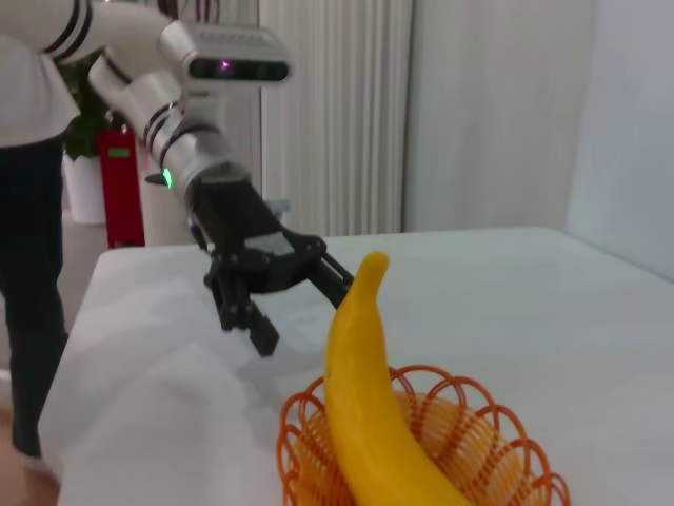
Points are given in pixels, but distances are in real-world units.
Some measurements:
Measured point to point, the spot at x=555, y=447 and the spot at x=196, y=188 are 31.0 cm apart.
Relative to the camera, the spot at x=603, y=208 sits at a depth of 82.3 cm.
The distance between the lens and the spot at x=472, y=27 is 136.4 cm.
